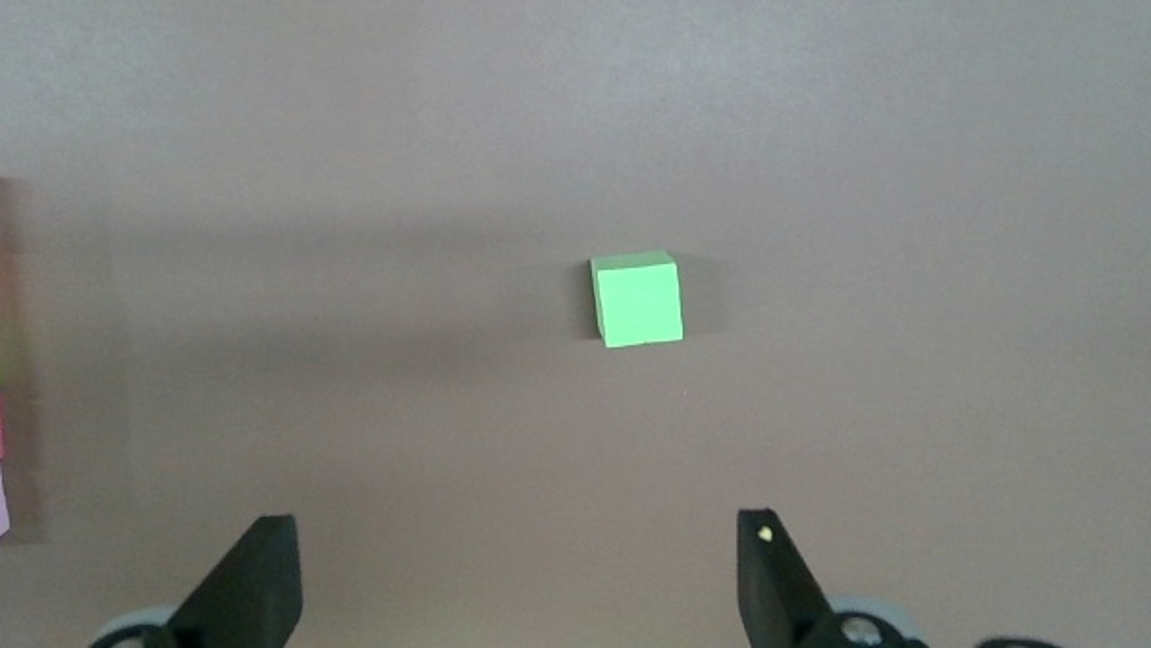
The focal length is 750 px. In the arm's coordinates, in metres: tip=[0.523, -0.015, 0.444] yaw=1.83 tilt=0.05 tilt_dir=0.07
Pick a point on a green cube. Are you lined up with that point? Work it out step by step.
Green cube: pixel (635, 284)
Going straight down, the gripper lands at: (555, 234)
Gap right in the picture ≈ 0.059 m
Gap up in the picture ≈ -0.030 m
Picture right, in the arm's axes = (cos(yaw), sin(yaw)) = (cos(1.83), sin(1.83)) = (-0.256, 0.967)
Picture up, in the arm's axes = (-sin(yaw), cos(yaw)) = (-0.967, -0.256)
Move = gap right * picture right + gap up * picture up = 0.059 * (-0.256, 0.967) + (-0.030) * (-0.967, -0.256) = (0.014, 0.065) m
New position = tip + move = (0.523, -0.015) + (0.014, 0.065) = (0.537, 0.050) m
Distance to move = sqrt(0.014^2 + 0.065^2) = 0.066 m
Lined up (within 0.02 m)? 0.066 >= 0.02, so no
